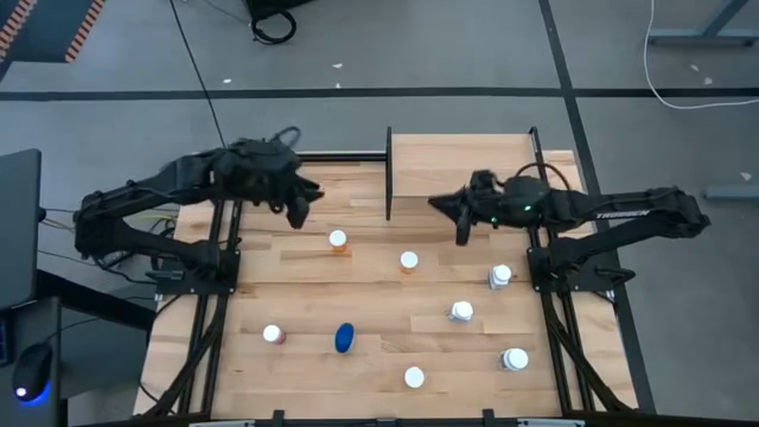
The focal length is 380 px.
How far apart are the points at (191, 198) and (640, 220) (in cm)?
86.8
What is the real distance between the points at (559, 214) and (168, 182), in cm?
67.9
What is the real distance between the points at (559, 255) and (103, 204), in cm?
94.3
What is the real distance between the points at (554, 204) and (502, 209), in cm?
9.4
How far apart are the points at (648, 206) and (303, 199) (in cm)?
62.3
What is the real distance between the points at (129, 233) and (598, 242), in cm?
99.4
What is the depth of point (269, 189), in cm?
68.9
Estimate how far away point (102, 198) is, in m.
0.635
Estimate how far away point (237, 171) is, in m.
0.606
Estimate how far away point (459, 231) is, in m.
0.697
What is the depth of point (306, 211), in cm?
67.6
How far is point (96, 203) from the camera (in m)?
0.633
